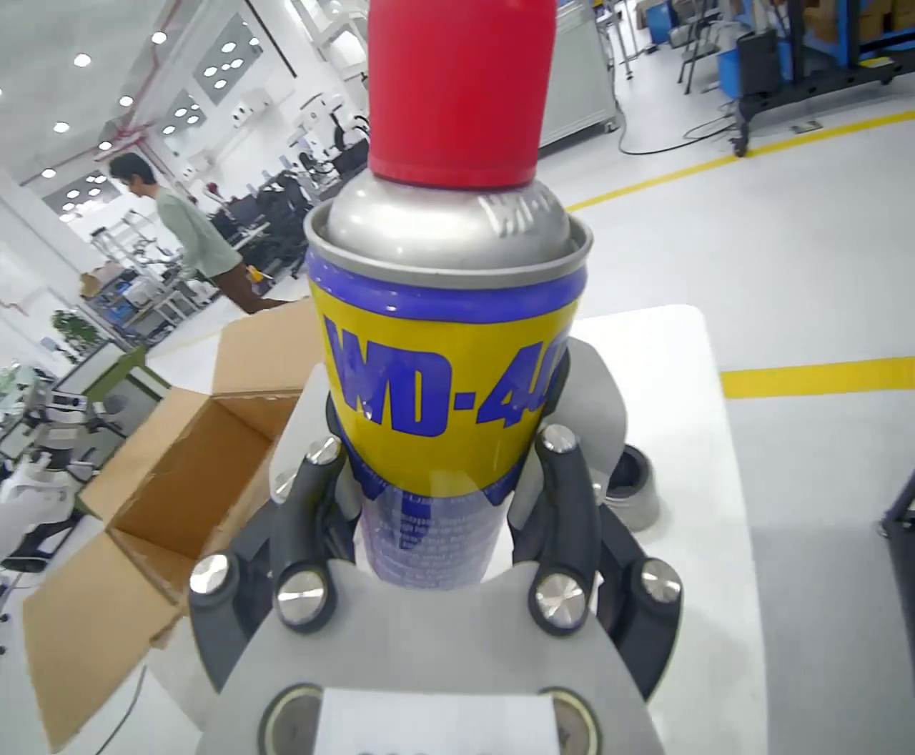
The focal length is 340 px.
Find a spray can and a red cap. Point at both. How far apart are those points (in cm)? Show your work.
Spray can: at (446, 266), depth: about 5.9 cm
Red cap: at (459, 77), depth: about 5.2 cm
Gap across the image: about 2.9 cm
Depth gap = 5.9 - 5.2 = 0.7 cm
Distance = sqrt(gap across the image^2 + depth gap^2) = sqrt(2.9^2 + 0.7^2) = 3.0 cm
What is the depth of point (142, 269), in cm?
517.0
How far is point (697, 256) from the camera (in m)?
1.369
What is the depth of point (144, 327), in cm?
521.9
